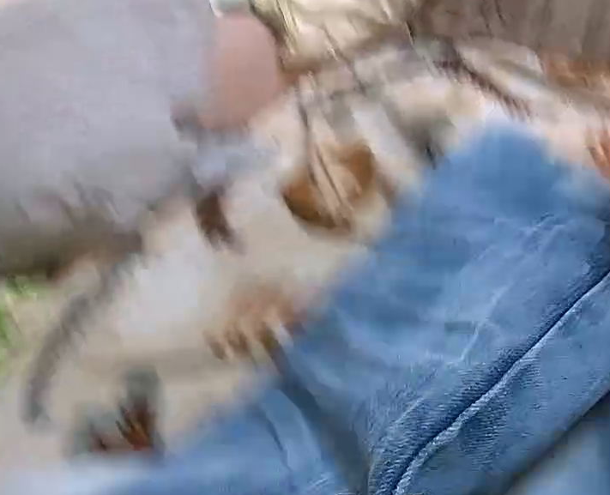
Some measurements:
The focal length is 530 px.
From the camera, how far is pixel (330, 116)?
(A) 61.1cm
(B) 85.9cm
(A)
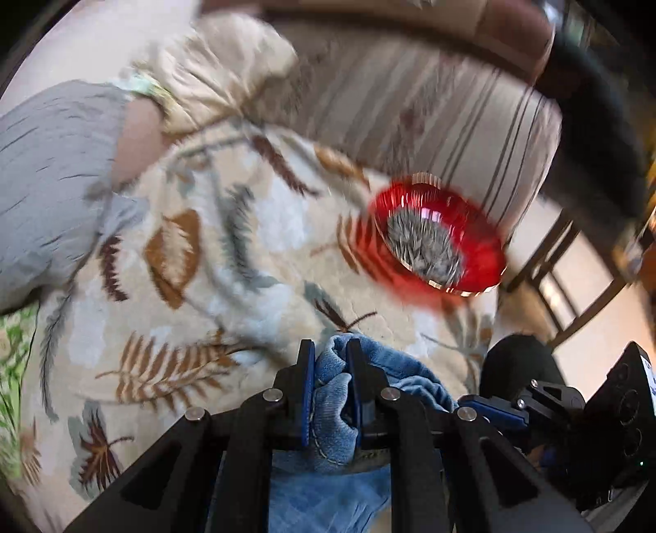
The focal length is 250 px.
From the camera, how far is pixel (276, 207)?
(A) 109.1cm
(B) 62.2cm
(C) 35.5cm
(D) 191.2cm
(C)
